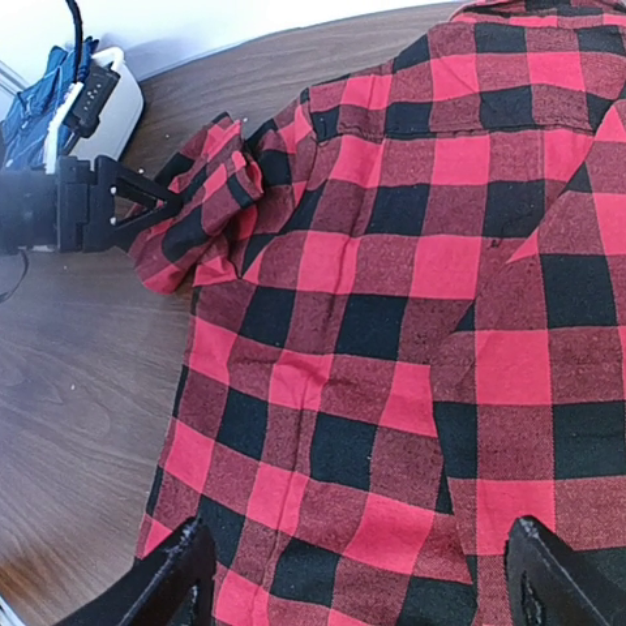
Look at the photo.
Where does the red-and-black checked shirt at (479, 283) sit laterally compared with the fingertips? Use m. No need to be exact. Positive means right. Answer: 0.07
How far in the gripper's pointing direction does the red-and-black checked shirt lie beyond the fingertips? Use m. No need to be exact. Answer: 0.17
